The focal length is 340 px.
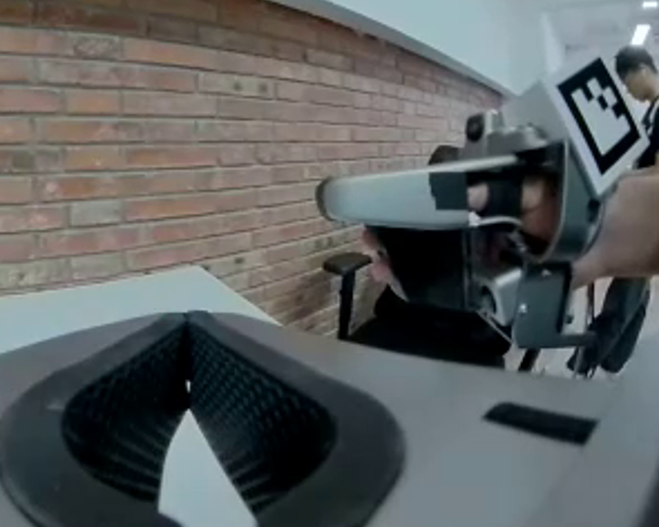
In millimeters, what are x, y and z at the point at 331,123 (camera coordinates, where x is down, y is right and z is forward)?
(-427, 26, 1028)

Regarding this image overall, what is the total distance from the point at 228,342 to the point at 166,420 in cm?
3.9

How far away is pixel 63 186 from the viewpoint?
0.479 metres

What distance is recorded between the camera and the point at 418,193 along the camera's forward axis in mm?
182

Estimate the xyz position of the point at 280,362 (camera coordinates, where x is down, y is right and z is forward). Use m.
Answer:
(0.026, -0.011, 0.090)

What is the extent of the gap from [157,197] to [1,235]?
1.091 ft

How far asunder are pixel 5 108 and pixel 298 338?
63.2 centimetres

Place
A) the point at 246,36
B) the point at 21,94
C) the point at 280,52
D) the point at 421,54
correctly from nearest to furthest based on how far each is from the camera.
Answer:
the point at 21,94 < the point at 246,36 < the point at 280,52 < the point at 421,54

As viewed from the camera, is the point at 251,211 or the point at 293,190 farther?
the point at 293,190

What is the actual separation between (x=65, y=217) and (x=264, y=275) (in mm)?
579

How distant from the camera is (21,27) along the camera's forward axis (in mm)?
309

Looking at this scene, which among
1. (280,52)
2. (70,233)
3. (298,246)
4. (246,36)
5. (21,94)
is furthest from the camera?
(298,246)

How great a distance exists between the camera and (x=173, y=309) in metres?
0.595

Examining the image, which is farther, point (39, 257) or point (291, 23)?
point (291, 23)

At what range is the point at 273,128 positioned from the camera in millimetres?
845

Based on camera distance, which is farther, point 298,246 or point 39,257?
point 298,246

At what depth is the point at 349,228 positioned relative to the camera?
1.259 metres

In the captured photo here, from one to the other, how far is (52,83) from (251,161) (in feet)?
1.687

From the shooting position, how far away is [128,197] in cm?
59.2

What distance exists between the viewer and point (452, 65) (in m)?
1.544

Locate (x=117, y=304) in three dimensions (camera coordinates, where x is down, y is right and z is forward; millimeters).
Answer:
(98, -378, 556)

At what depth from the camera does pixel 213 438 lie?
0.351 feet

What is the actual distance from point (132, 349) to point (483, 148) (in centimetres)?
23.4
